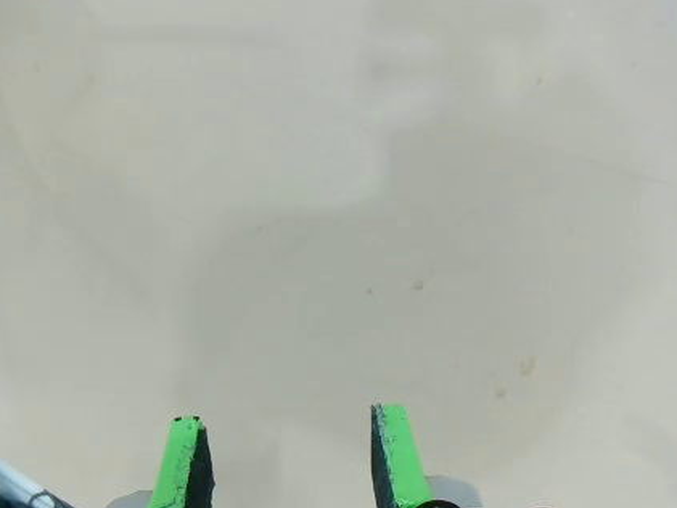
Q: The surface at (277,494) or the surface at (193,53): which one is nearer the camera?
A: surface at (193,53)
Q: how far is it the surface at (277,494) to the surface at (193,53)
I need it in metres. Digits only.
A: 0.275
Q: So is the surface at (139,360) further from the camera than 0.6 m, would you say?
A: nope
